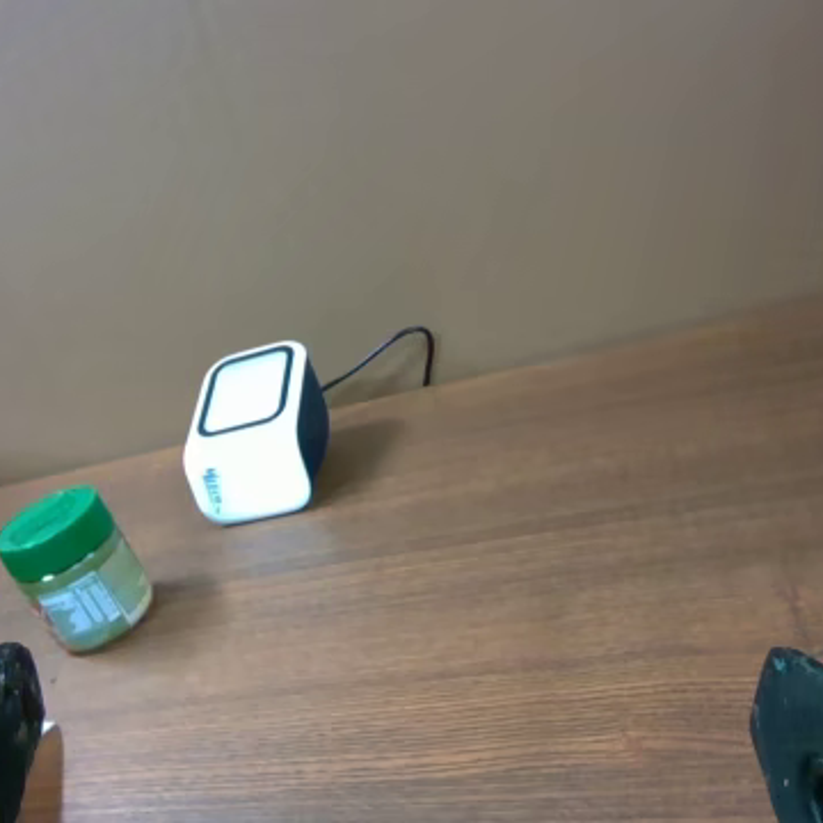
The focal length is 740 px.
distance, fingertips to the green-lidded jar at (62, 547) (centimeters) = 38.5
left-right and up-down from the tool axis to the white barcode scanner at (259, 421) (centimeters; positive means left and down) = 10.0, 15.4
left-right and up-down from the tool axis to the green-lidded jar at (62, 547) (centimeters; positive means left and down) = 19.5, 17.8
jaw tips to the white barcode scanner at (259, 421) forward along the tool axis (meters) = 0.400
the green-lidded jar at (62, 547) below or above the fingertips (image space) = above
